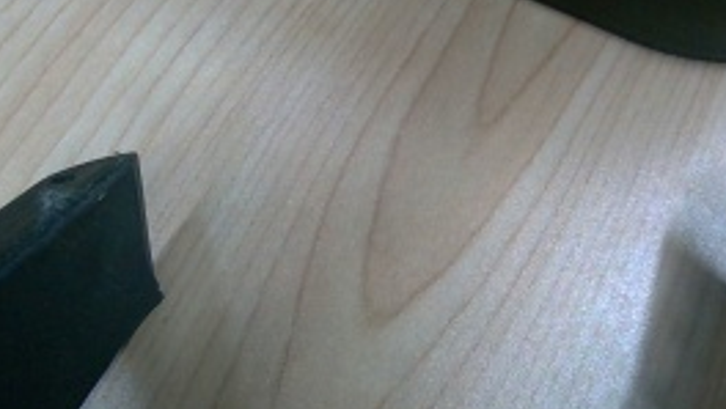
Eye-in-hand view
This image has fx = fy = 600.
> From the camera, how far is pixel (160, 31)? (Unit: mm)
Its depth is about 115 millimeters.
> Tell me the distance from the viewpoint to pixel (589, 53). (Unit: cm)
It's 11.0 centimeters away.
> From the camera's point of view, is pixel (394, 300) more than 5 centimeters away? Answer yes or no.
yes
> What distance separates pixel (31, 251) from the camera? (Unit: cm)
Pixel (31, 251) sits about 6.4 centimeters away.
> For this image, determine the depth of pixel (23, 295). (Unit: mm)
64 millimeters from the camera.
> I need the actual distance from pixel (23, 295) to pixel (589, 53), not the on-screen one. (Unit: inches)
approx 3.9 inches
